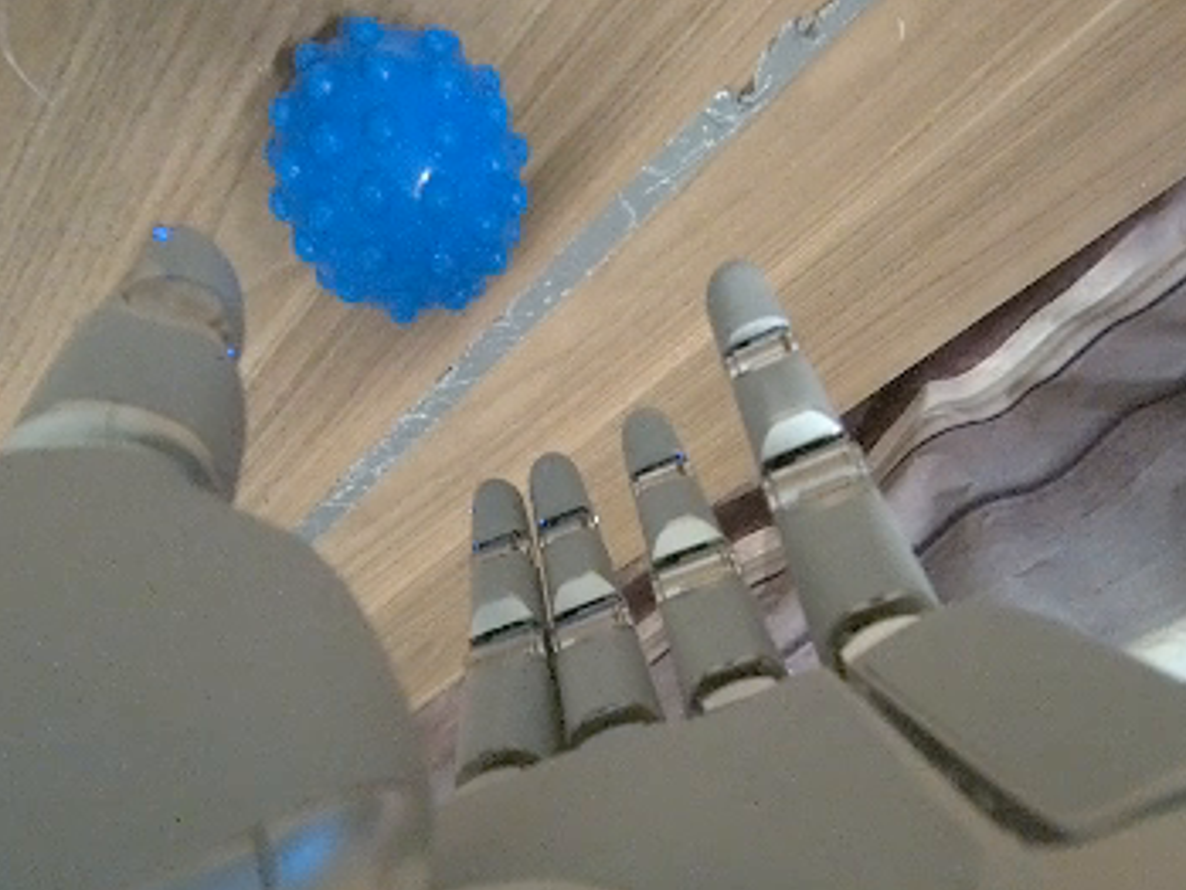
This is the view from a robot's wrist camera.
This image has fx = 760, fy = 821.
Measured across, the blue knobbly stress ball comes to 0.054 m.
The z-distance from the camera to the blue knobbly stress ball is 0.163 m.
